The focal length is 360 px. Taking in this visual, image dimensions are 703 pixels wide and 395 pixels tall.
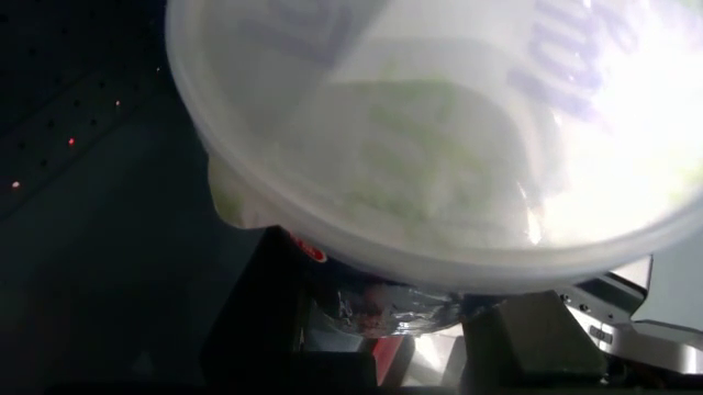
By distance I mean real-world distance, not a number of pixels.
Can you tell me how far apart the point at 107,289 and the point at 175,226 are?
0.205 feet

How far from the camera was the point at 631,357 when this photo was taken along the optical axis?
0.41m

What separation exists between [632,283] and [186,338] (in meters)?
0.50

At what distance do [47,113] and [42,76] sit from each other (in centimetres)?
2.8

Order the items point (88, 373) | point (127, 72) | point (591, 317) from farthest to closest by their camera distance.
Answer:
point (591, 317) → point (127, 72) → point (88, 373)

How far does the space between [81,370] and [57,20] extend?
0.24m

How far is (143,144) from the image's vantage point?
1.021 ft

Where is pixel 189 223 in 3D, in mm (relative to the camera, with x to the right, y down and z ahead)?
(-127, 15, 287)

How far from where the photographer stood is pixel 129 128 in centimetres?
31.6

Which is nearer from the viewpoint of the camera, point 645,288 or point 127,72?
point 127,72

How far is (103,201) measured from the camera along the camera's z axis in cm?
28.6

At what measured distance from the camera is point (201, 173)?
1.013ft

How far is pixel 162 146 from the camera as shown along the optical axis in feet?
1.02

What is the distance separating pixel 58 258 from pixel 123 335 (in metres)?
0.08

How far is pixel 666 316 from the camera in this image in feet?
1.44

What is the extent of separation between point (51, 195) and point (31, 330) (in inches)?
4.03

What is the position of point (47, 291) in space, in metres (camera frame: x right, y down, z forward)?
(-0.212, 0.061, 0.253)

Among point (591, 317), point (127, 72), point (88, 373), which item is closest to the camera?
point (88, 373)

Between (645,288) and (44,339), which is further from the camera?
(645,288)

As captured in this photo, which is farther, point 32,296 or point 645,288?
point 645,288

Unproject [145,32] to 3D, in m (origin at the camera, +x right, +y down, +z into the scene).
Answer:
(-0.174, -0.148, 0.306)

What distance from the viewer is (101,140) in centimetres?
30.8

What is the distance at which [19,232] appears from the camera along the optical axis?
0.879ft
